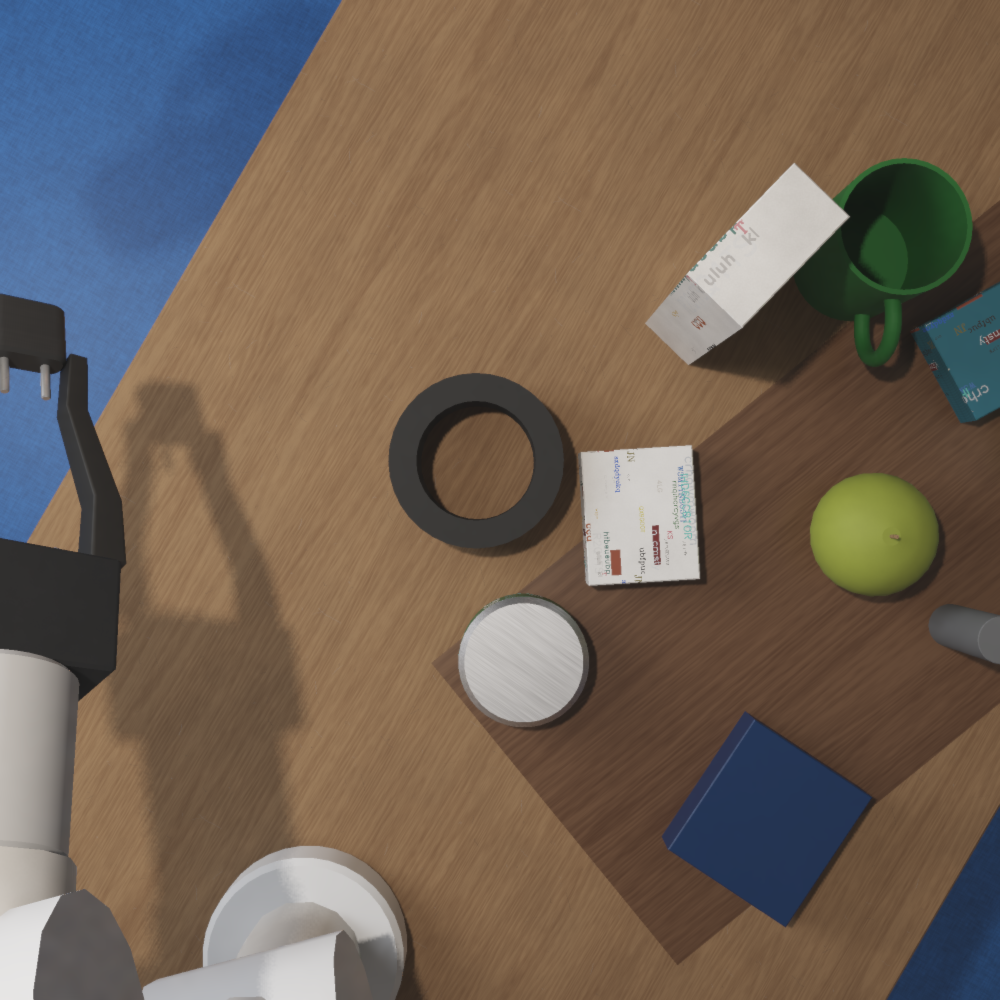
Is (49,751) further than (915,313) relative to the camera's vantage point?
No

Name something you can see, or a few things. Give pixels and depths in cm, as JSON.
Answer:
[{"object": "mug", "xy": [889, 247], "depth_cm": 81.7}]

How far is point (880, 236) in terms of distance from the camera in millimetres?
817

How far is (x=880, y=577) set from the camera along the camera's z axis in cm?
75.6

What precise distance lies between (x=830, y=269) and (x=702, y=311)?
118mm

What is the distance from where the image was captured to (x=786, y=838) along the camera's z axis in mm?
791

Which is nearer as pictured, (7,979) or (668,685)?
(7,979)

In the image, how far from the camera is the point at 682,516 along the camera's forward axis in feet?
2.594

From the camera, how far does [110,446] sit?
0.822 metres

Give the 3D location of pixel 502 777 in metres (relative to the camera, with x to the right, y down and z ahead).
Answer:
(0.002, 0.187, 0.823)

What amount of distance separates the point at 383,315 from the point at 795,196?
299 millimetres

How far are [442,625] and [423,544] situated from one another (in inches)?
2.21

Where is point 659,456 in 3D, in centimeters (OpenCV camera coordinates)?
(10.4, -2.8, 79.1)

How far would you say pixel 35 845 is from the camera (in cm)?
45.4

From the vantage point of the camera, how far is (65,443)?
57.7cm

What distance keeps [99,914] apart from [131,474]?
411 mm

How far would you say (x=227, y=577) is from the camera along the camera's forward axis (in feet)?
2.698

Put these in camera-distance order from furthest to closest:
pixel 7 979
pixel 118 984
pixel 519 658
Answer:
pixel 519 658, pixel 118 984, pixel 7 979
